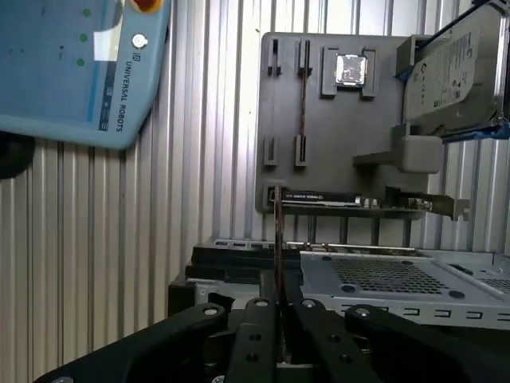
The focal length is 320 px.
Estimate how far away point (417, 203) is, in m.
0.316
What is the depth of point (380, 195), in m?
0.382
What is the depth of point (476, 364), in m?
0.078
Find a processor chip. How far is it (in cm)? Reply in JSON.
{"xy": [351, 65], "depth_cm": 36.1}
